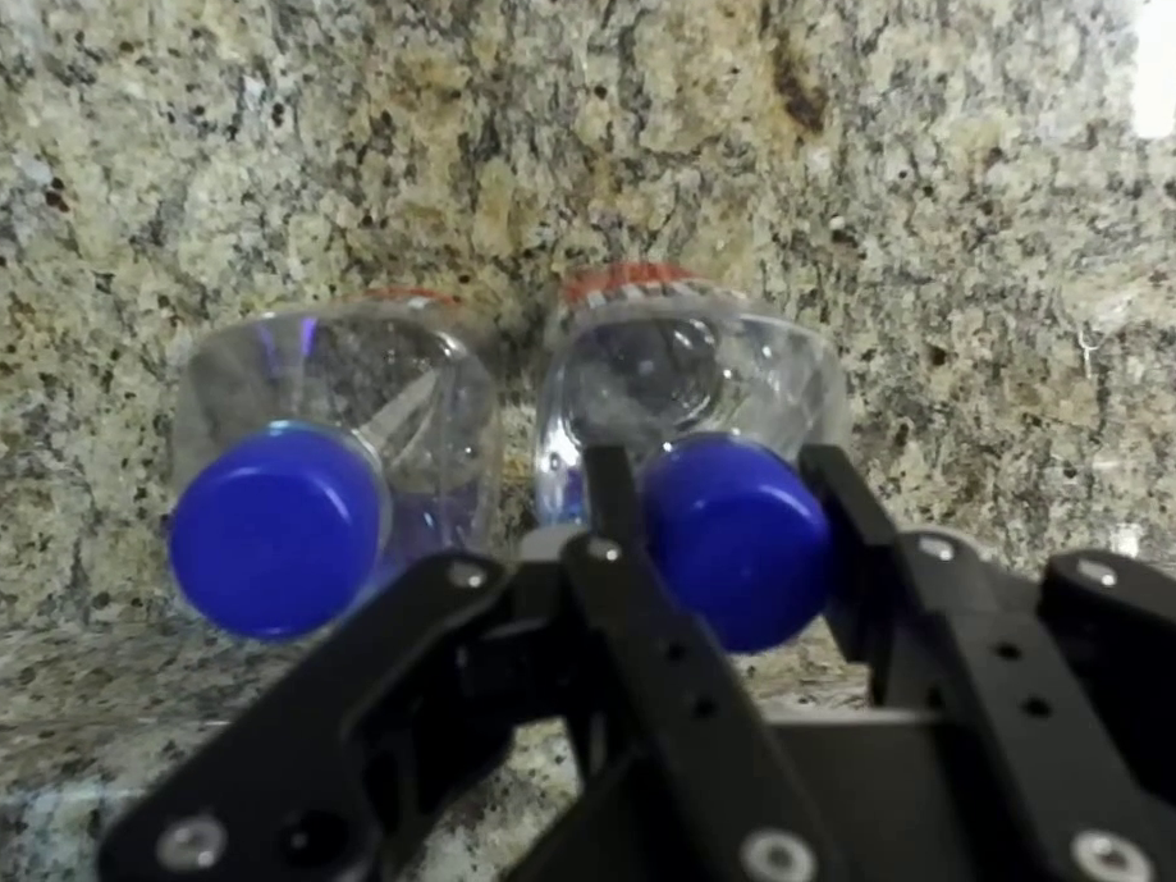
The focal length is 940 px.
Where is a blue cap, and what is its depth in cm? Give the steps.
Position in the image: (275, 525)
Endpoints: (260, 636), (290, 428)
Apparent span = sqrt((290 - 260)^2 + (636 - 428)^2) = 210 px
Real span ≈ 3.3 cm
Depth = focal length * real span / apparent span = 940 * 3.3 / 210 = 14.8 cm
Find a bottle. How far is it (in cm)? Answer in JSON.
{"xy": [696, 380], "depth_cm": 18.5}
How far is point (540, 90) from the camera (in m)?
0.300
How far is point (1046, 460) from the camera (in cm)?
33.0
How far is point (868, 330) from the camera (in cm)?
31.9
